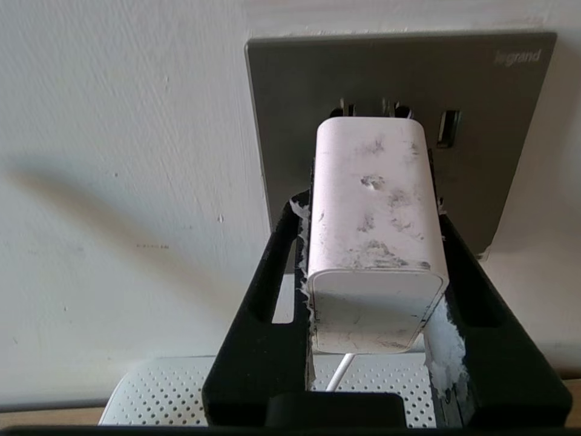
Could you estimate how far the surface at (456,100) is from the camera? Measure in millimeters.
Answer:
113
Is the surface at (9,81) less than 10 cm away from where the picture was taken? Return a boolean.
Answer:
False
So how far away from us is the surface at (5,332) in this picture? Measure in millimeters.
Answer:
205
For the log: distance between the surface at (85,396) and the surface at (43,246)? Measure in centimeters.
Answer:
11.7
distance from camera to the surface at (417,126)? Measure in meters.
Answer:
0.100
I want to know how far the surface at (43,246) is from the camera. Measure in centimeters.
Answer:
16.9
